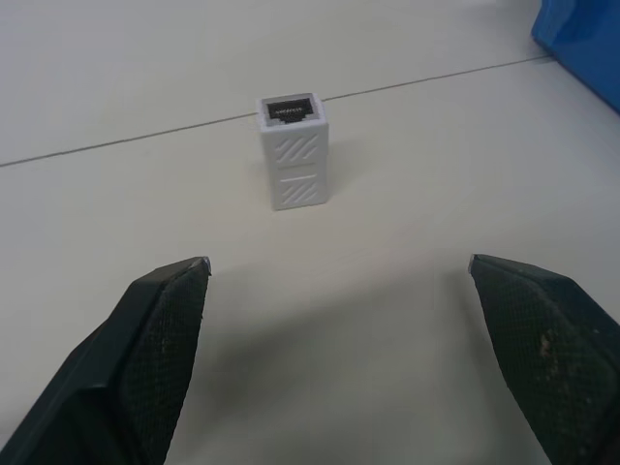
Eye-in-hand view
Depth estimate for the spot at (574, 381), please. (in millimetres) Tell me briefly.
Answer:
From the lens, the spot at (574, 381) is about 61 millimetres away.
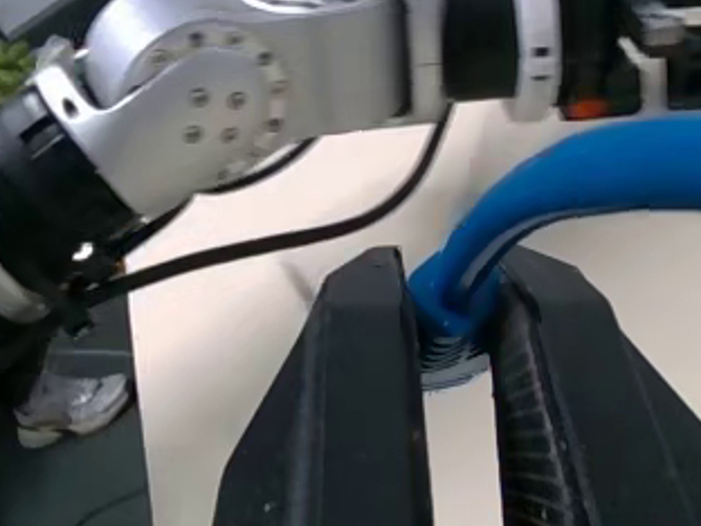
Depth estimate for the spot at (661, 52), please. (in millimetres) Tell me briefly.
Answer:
From the lens, the spot at (661, 52) is about 262 millimetres away.
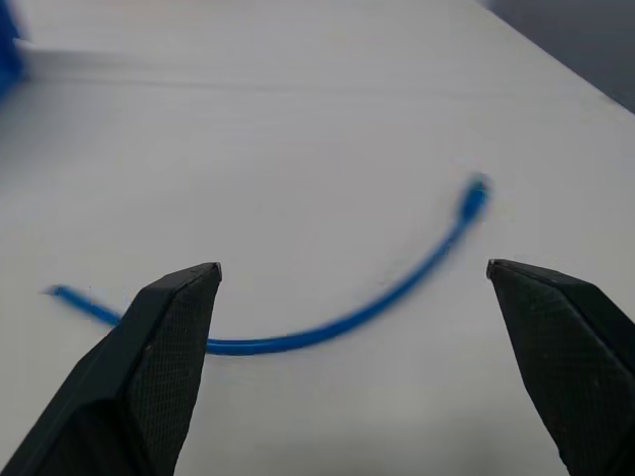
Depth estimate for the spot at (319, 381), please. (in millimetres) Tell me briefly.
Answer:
From the lens, the spot at (319, 381) is about 136 millimetres away.
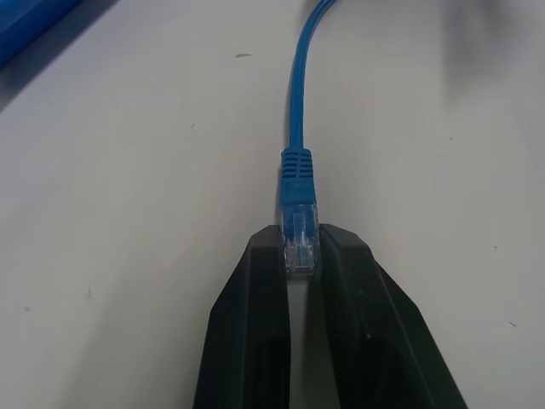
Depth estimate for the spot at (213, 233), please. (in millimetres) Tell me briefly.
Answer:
From the lens, the spot at (213, 233) is about 104 millimetres away.
